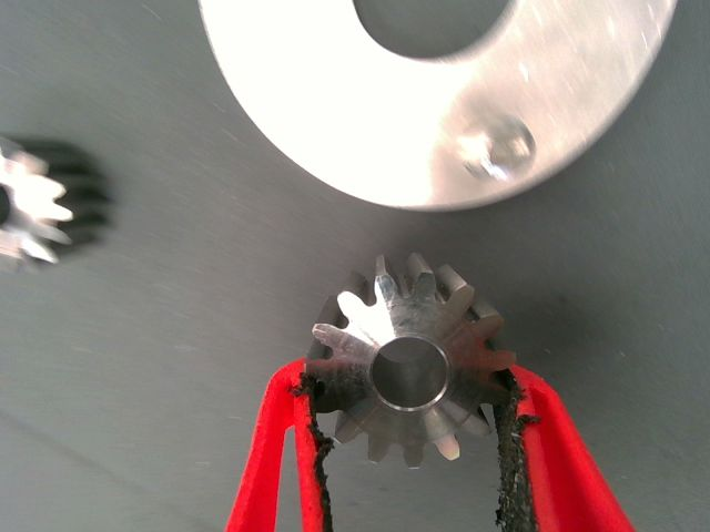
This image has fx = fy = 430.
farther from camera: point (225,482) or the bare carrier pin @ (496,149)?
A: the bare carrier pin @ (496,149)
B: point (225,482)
B
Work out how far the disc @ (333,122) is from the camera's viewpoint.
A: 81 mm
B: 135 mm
B
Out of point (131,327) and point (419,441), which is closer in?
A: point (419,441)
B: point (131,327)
A
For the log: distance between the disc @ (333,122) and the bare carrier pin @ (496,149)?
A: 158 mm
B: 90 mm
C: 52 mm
C
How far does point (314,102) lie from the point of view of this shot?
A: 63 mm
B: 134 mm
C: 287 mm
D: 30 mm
B
